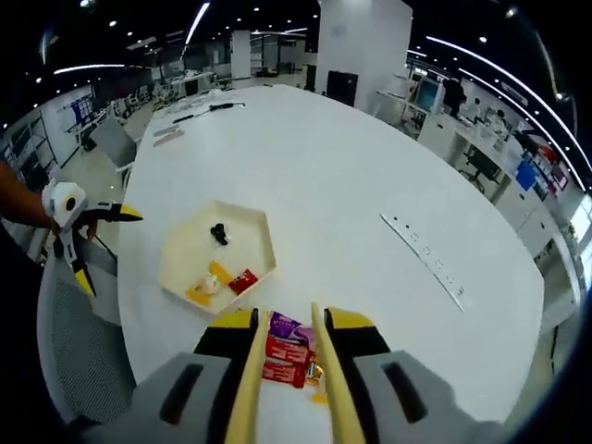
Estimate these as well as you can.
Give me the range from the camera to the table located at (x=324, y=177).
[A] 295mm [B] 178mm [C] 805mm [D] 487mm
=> [D]
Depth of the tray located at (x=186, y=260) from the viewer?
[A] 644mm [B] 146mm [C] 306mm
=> [C]
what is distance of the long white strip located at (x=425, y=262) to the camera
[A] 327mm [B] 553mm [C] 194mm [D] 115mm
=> [A]
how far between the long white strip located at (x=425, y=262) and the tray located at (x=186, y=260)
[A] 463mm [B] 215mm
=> [A]
